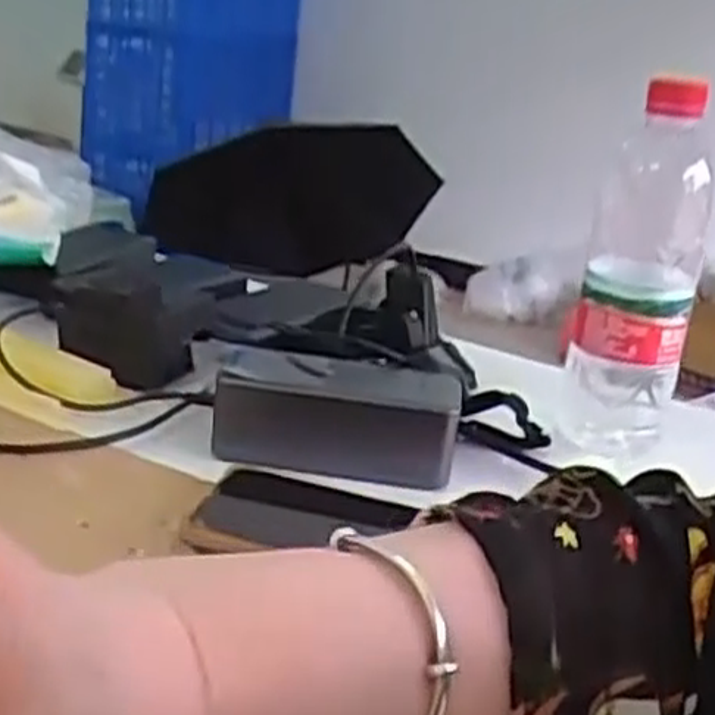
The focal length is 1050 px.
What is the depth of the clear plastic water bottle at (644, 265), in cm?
60.5
